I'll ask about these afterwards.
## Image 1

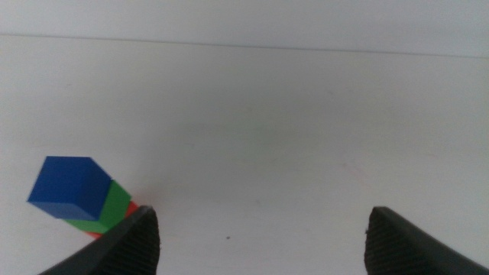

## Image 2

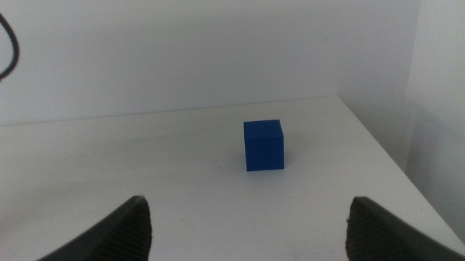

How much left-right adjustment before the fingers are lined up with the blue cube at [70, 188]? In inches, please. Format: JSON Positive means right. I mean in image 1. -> {"right_in": -6.9}
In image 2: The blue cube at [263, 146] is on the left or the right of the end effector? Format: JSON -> {"estimate": "right"}
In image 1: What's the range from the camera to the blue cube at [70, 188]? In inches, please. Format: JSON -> {"estimate_in": 13.3}
